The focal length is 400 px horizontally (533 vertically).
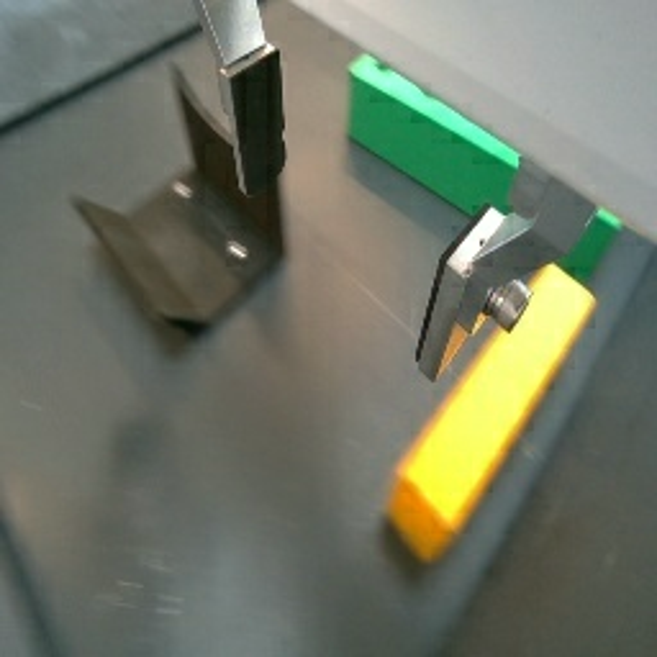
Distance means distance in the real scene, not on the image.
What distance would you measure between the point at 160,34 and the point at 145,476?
396 millimetres

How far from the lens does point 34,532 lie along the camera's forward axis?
22.6cm

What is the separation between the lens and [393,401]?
0.26m

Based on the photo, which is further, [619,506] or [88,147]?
[88,147]

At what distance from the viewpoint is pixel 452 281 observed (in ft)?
0.37

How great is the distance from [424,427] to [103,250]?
270mm

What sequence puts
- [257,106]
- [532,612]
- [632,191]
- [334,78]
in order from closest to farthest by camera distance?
[632,191] → [257,106] → [532,612] → [334,78]

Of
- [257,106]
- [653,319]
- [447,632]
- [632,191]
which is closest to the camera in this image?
[632,191]

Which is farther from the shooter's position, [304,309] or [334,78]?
[334,78]

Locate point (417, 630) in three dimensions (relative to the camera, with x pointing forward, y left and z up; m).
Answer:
(0.205, -0.050, -0.117)

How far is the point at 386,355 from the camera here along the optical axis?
0.919 ft

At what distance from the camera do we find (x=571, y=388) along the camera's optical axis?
269 mm

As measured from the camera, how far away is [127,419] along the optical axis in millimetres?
257

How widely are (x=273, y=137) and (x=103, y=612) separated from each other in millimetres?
200

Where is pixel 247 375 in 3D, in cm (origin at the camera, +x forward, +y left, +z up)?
(27.2, 5.0, -2.4)

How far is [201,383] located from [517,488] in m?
0.20

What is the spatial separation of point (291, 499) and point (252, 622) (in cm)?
5.2

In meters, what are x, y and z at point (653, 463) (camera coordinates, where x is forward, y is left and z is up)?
(0.198, -0.165, -0.050)

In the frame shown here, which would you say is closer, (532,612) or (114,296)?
(532,612)

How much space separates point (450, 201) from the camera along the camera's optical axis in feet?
1.14

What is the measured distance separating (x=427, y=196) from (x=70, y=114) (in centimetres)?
36.3

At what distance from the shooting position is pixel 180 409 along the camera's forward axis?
26.1 centimetres

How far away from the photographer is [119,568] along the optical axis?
218 millimetres
